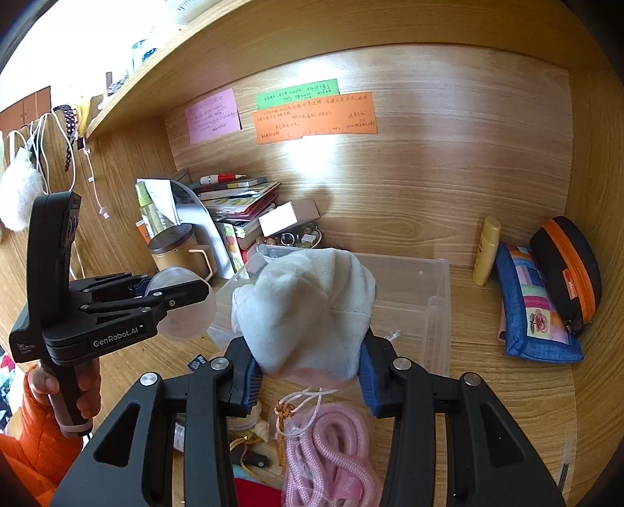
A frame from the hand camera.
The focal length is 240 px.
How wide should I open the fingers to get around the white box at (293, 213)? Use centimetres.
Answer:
3.5 centimetres.
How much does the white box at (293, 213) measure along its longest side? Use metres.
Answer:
0.097 metres.
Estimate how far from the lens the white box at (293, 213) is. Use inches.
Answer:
13.8 inches.
